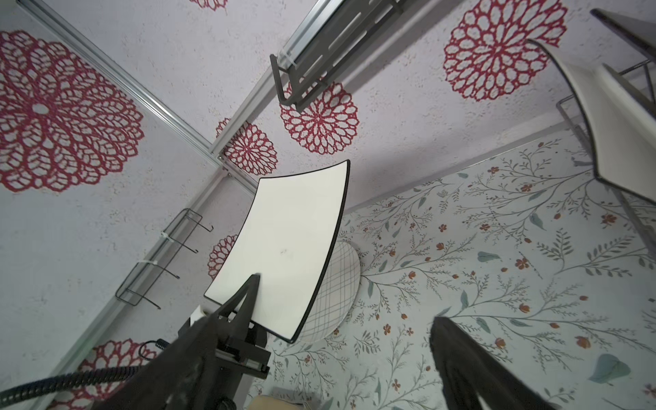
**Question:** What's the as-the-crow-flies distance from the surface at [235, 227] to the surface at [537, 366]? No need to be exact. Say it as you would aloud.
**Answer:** seventy-five centimetres

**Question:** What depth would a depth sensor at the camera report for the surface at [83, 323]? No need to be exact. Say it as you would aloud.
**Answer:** forty-eight centimetres

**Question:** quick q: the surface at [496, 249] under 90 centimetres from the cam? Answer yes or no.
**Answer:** yes

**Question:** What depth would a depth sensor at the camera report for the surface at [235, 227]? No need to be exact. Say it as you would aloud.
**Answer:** seventy-seven centimetres

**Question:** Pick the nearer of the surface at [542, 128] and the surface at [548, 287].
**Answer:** the surface at [548, 287]

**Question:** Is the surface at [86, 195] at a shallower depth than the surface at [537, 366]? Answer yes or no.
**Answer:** no

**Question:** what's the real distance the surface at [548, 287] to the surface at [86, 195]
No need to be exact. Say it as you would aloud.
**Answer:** ninety centimetres

